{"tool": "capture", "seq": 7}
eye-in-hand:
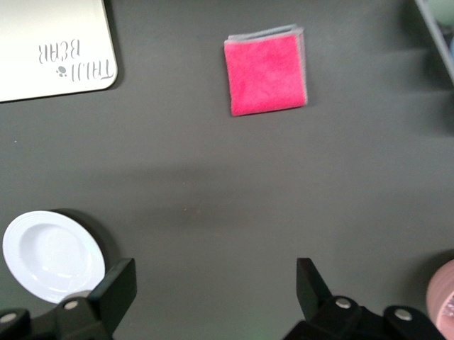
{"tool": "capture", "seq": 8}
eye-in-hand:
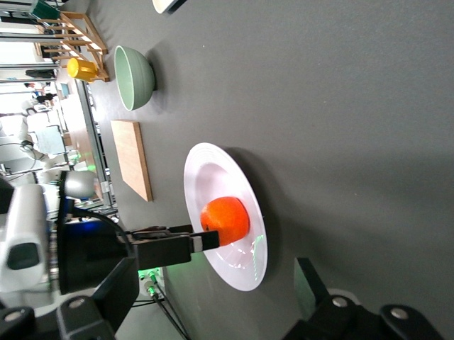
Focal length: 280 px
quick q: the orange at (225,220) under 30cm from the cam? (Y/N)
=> N
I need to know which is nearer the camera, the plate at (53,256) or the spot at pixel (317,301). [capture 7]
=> spot at pixel (317,301)
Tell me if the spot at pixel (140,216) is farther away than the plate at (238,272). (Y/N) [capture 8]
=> Y
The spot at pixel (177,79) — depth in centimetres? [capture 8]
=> 49.1
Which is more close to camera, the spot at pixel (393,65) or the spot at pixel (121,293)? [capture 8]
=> spot at pixel (121,293)
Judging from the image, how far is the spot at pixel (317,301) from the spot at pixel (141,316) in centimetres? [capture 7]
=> 62.2
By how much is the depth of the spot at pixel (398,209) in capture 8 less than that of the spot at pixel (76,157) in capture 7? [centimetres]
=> 31.4
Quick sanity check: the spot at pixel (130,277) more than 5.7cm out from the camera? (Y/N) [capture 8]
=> Y
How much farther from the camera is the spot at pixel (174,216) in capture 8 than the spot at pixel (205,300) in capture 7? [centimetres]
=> 9.0
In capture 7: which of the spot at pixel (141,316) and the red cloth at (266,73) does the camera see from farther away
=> spot at pixel (141,316)
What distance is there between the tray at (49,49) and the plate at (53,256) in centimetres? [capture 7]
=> 41.8
